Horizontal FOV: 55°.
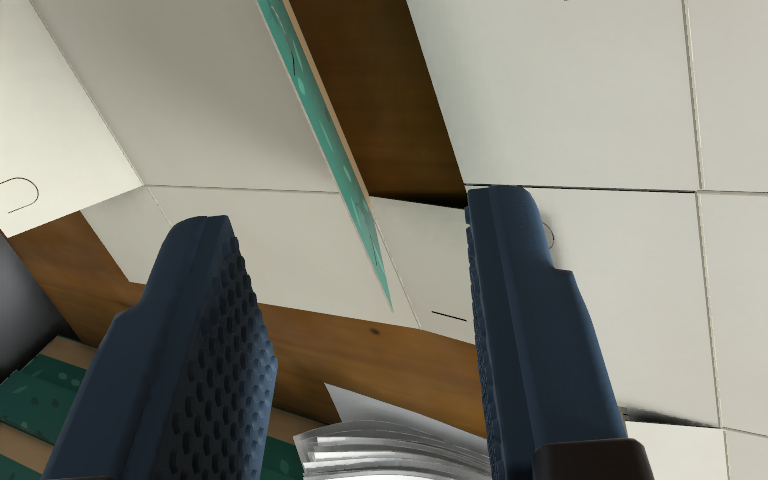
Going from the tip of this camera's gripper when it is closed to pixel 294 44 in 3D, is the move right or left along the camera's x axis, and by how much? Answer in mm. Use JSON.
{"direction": "left", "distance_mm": 22}

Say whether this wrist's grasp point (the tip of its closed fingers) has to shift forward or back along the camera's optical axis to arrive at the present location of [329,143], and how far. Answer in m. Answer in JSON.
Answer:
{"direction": "forward", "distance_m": 0.078}

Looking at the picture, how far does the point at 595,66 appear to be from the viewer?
195mm

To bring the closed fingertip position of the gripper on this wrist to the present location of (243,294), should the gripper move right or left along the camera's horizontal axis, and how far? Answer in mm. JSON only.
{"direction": "left", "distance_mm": 20}

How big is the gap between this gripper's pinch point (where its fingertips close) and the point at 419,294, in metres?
0.176

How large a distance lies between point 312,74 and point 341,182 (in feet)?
0.151

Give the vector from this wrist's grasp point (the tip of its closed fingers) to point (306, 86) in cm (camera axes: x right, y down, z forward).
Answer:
(-1.8, -5.1, 7.1)

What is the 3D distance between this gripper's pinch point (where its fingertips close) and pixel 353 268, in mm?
188

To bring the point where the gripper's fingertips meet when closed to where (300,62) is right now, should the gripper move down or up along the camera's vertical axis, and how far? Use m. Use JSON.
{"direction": "up", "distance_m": 0.059}

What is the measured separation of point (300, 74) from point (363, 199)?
0.211ft

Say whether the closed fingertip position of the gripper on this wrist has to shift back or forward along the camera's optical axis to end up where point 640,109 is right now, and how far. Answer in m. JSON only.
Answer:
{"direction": "forward", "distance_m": 0.065}

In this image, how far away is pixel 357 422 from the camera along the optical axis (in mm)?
386

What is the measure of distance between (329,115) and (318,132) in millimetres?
47

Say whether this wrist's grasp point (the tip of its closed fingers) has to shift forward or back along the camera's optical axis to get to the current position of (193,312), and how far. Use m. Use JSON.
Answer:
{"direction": "back", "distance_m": 0.029}

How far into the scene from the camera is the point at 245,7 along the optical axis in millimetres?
250

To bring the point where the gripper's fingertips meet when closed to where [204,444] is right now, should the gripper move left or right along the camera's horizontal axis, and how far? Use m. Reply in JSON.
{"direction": "left", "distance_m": 0.021}

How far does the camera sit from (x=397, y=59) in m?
0.233

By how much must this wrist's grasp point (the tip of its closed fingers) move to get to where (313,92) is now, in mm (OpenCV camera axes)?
(-17, -52, 84)

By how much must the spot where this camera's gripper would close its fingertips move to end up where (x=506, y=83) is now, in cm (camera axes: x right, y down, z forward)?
(3.9, -5.4, 8.1)

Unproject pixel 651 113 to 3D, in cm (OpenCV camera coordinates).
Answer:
(7.2, -3.4, 19.6)
